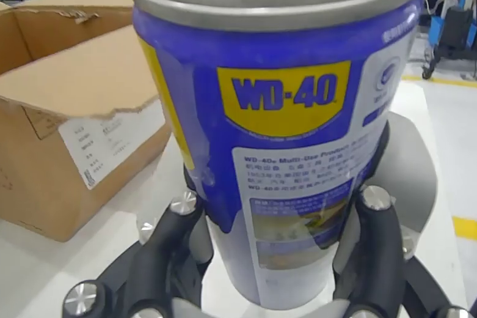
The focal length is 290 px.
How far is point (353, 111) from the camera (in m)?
0.062
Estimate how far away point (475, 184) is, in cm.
122.1
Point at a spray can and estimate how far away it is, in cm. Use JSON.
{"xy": [280, 76], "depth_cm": 5.2}
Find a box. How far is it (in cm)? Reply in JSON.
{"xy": [10, 93], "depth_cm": 17.5}
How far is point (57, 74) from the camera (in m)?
0.196
